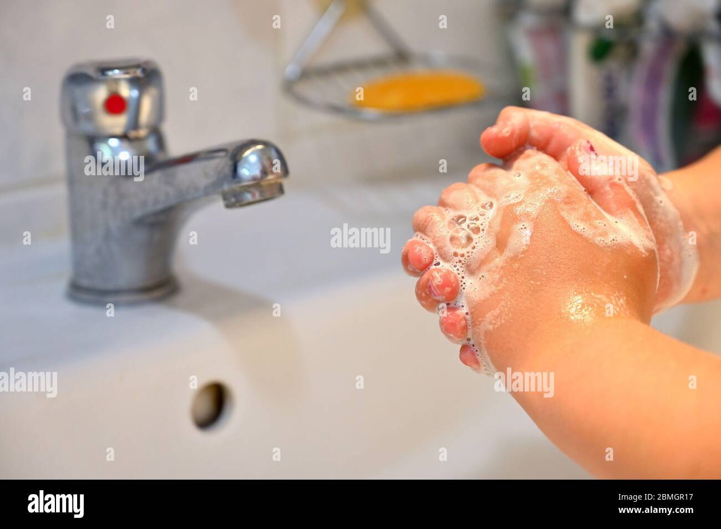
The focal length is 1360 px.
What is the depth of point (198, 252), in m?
0.85
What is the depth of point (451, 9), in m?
1.00
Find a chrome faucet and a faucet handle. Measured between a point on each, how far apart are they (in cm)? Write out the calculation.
Chrome faucet: pixel (141, 181), depth ≈ 72.0 cm
Faucet handle: pixel (112, 97), depth ≈ 70.1 cm
Gap in the image plane ≈ 4.4 cm
Depth gap = 72.0 − 70.1 = 1.9 cm
Total distance = √(gap in the image plane² + depth gap²) = √(4.4² + 1.9²) = 4.8 cm
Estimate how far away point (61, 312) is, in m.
0.75
